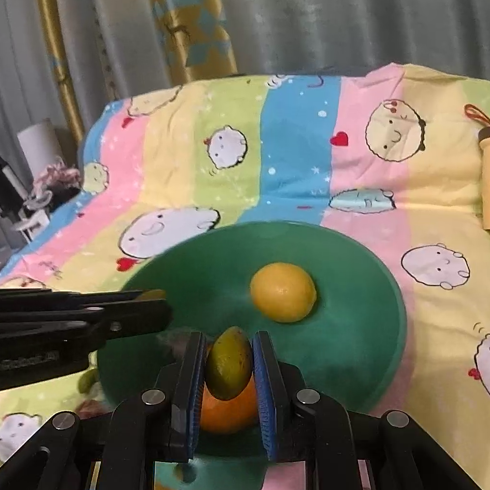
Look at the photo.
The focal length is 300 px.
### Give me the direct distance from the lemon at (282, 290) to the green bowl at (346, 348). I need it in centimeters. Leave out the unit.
7.3

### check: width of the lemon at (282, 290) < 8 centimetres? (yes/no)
Yes

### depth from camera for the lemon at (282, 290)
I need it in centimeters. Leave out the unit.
24.4

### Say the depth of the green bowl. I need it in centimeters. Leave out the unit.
22.1

